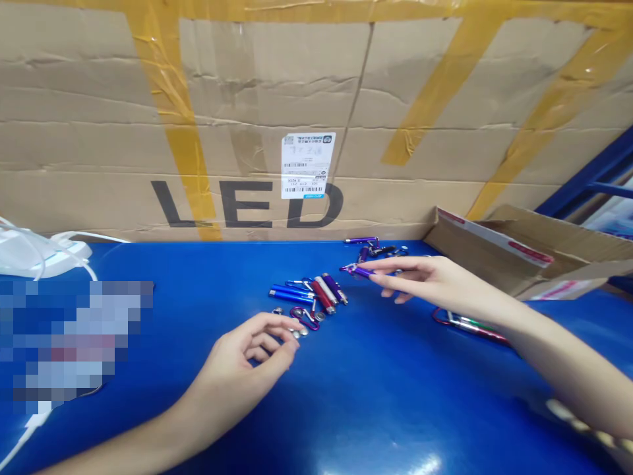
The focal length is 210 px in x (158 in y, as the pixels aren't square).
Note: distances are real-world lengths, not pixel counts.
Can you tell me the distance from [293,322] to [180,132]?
34.5cm

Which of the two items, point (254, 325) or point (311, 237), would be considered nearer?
point (254, 325)

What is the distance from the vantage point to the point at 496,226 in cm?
49.4

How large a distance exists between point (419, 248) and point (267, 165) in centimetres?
37.4

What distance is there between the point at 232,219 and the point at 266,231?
7.6 cm

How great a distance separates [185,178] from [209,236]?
157mm

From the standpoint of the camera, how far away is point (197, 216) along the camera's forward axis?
35.8cm

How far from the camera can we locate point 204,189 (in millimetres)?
324

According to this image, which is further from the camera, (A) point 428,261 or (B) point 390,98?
(B) point 390,98

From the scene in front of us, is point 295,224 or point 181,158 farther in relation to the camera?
point 295,224

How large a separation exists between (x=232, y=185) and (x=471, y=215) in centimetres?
47.5

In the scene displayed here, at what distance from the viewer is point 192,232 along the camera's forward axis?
1.259ft

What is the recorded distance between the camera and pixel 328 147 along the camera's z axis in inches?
12.42

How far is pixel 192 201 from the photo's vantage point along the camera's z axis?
0.34 m

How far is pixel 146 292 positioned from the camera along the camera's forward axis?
0.861ft

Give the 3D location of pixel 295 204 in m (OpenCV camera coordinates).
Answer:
(-0.041, -0.081, 0.382)

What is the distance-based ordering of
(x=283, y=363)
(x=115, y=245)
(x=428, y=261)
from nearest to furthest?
(x=283, y=363) → (x=428, y=261) → (x=115, y=245)

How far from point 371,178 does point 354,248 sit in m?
0.19

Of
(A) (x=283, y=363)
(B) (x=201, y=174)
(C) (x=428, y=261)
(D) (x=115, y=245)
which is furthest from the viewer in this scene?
(D) (x=115, y=245)

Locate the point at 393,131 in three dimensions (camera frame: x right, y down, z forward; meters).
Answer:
(0.103, -0.196, 0.321)

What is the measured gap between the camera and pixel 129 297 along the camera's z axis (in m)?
0.24

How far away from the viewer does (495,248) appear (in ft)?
1.20

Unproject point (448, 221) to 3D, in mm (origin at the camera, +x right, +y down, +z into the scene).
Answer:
(232, -40, 440)
